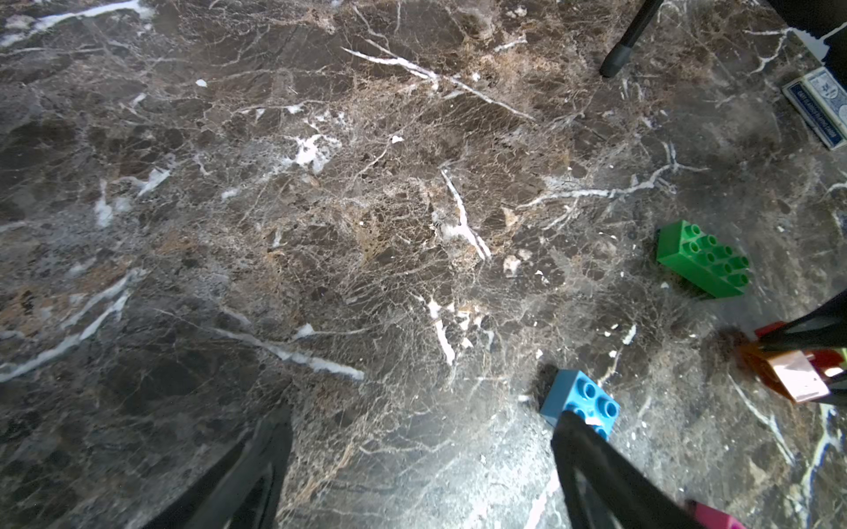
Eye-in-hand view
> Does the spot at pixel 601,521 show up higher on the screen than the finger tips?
No.
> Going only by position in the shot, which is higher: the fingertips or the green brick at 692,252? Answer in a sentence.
In the shot, the green brick at 692,252 appears higher than the fingertips.
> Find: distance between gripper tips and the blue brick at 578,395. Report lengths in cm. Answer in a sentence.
From the fingertips, the distance to the blue brick at 578,395 comes to 13.1 centimeters.
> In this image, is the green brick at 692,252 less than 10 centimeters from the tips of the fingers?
No
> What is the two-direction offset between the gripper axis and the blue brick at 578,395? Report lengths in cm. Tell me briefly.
Shift 9.7 centimeters to the right and 6.2 centimeters down.
